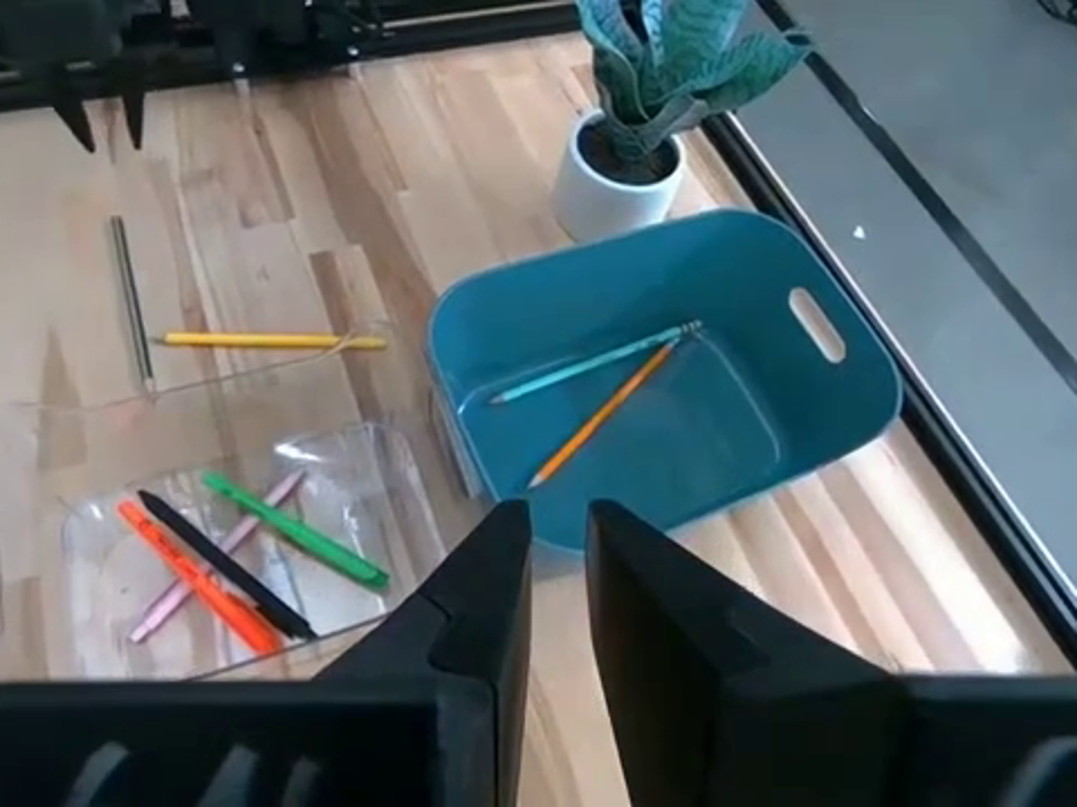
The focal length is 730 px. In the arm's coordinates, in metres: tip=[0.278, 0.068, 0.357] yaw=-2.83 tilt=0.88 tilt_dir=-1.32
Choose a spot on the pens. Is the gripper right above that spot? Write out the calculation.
Pens: at (227, 568)
Spot straight below the gripper: (468, 745)
Offset right in the image ≈ -0.154 m
Offset up in the image ≈ 0.099 m
Image right, in the arm's axes = (cos(yaw), sin(yaw)) = (cos(-2.83), sin(-2.83)) = (-0.952, -0.307)
Image up, in the arm's axes = (-sin(yaw), cos(yaw)) = (0.307, -0.952)
Move = offset right × image right + offset up × image up = -0.154 × (-0.952, -0.307) + 0.099 × (0.307, -0.952) = (0.177, -0.047) m
Target = tip + move = (0.278, 0.068) + (0.177, -0.047) = (0.455, 0.021) m
Length of the move = √(0.177² + (-0.047)²) = 0.183 m
Lined up (within 0.02 m)? 0.183 ≥ 0.02, so no
